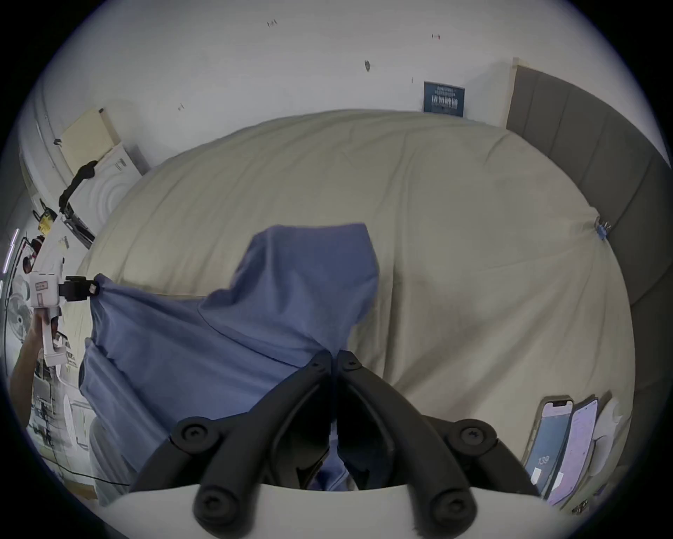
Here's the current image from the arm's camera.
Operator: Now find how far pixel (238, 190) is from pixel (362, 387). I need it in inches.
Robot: 16 inches
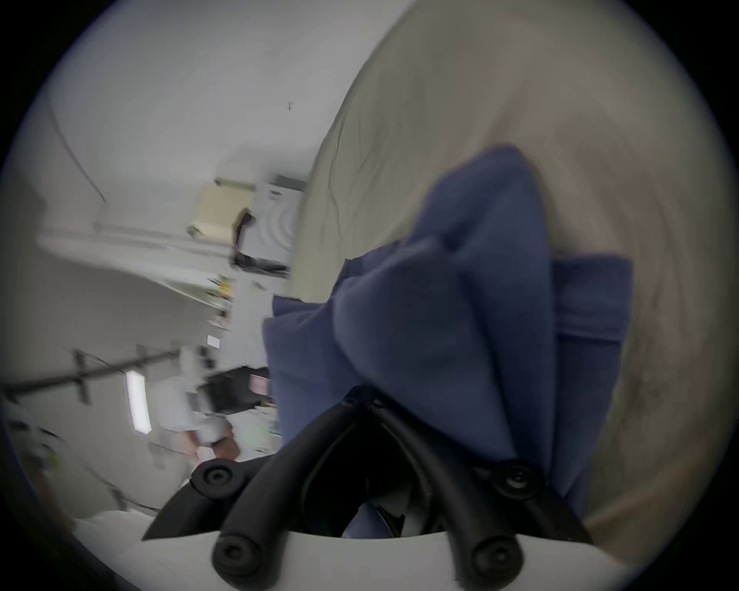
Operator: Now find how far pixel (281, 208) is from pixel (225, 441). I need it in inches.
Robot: 56 inches
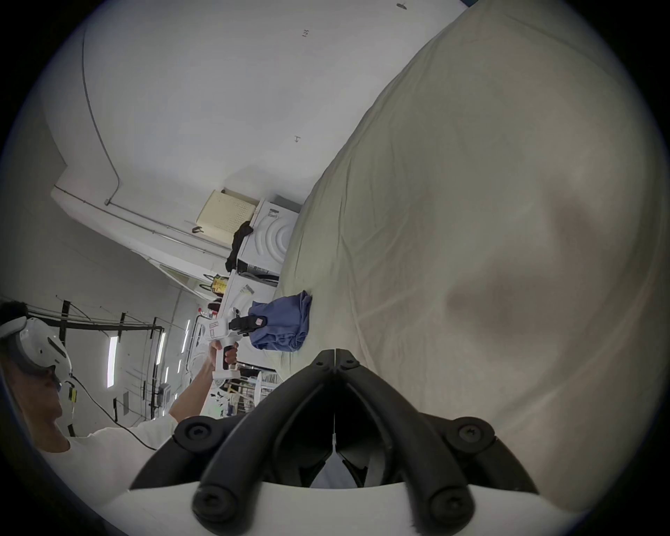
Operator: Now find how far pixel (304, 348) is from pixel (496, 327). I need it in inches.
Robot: 18 inches
